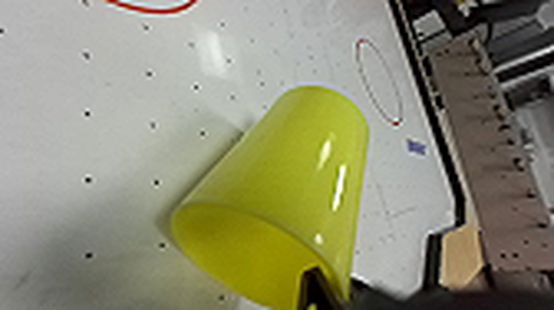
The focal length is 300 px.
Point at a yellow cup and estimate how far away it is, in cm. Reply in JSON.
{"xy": [278, 206], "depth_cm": 11.0}
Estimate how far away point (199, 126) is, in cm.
14.9
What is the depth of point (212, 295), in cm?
12.9
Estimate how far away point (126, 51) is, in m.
0.131
